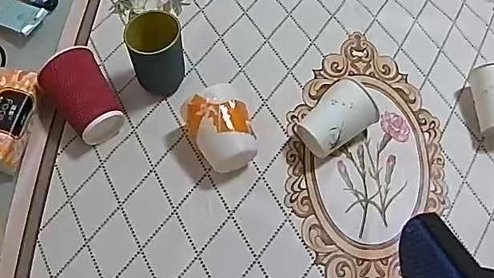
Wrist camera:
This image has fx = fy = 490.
If a sheet slid horizontally across the camera's lens and covered the white cup at pixel (492,104) before the dark green cup at pixel (155,49), which side did it come in from, right or left?
[1] left
[2] right
-> 2
Shifting the white cup at pixel (492,104) which way, right or left in the camera view, would widen the horizontal gap between it and the red cup at pixel (81,93)?
[1] left
[2] right
-> 2
If the photo is cropped starting at the upper edge, would the dark green cup at pixel (155,49) be removed before the white cup at pixel (492,104)?
[1] yes
[2] no
-> 1
If the photo were flipped horizontally, which side would the dark green cup at pixel (155,49) be on, left or right?
[1] left
[2] right
-> 2
Turn the image a quarter turn counterclockwise. Which of the red cup at pixel (81,93) or the dark green cup at pixel (155,49) would then be further left?
[1] the red cup
[2] the dark green cup
-> 2
